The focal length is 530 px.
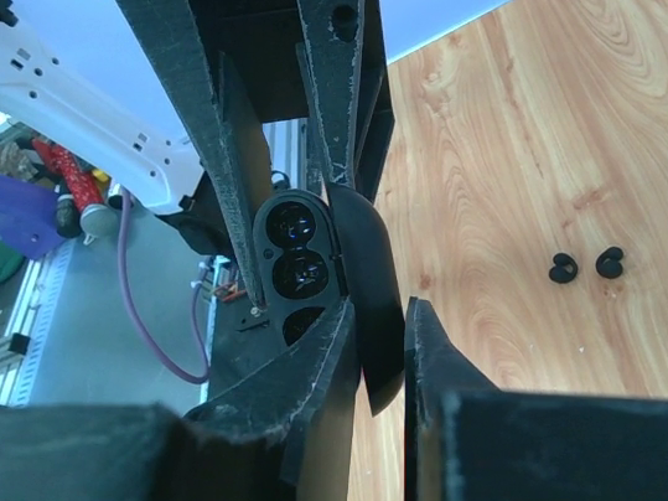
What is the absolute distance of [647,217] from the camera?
41.3 cm

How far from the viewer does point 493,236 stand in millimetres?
491

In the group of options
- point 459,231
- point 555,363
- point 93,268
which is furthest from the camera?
point 93,268

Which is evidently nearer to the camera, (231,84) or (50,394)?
(231,84)

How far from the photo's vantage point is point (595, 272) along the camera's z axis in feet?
1.37

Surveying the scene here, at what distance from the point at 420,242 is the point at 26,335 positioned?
2.227 ft

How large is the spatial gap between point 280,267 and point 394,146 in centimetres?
50.1

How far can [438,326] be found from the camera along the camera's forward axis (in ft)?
0.38

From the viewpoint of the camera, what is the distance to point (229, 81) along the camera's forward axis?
0.16 meters

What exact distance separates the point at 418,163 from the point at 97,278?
0.55 m

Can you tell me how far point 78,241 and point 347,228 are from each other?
3.028 ft

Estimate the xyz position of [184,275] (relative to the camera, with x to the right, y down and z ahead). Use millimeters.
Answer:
(-197, 34, 737)

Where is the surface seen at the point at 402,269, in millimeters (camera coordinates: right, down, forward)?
(70, 19, 535)

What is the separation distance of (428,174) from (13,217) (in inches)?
28.73

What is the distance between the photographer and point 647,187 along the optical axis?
0.42m

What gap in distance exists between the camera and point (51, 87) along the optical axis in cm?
45.3

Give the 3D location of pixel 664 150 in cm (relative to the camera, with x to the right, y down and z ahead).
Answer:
(28.8, -8.7, 43.1)

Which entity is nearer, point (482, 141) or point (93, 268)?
point (482, 141)

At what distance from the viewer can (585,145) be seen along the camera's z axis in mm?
479

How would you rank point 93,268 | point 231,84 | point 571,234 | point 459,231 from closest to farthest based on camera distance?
point 231,84 → point 571,234 → point 459,231 → point 93,268

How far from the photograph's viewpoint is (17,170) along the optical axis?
1087mm

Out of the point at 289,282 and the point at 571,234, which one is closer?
the point at 289,282

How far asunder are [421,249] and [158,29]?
414 millimetres
